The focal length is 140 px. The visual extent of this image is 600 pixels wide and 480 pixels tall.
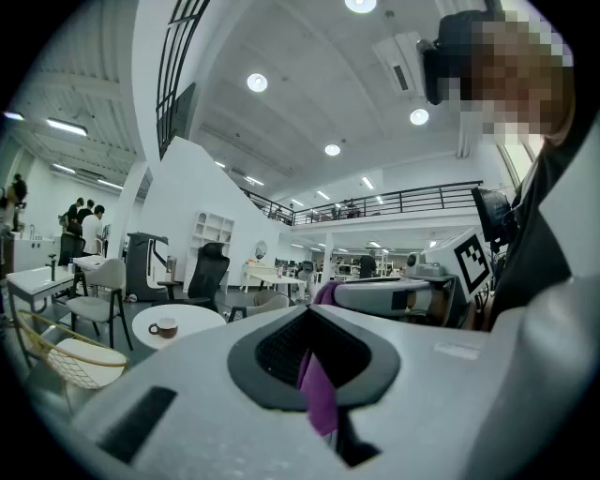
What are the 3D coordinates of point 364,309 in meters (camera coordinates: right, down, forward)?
(0.060, 0.071, 0.127)

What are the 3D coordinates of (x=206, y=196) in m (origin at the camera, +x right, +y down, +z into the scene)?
(-2.865, -1.263, 3.617)

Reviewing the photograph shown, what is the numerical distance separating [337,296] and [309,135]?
534.0 centimetres

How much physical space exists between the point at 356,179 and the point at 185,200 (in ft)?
19.50

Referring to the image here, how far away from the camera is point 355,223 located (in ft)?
15.92

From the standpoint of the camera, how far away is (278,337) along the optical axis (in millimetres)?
75

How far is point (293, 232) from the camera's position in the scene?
6399mm

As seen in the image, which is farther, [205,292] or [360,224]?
[360,224]

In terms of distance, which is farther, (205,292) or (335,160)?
(335,160)

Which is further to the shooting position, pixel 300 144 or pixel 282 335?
pixel 300 144

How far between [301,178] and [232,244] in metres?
3.90

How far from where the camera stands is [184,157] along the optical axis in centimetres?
305.8

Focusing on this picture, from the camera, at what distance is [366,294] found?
0.428ft

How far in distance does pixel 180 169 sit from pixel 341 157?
5.34m

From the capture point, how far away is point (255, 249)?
4.82 metres

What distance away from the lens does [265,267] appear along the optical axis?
4805mm

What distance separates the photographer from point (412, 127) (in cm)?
314.1
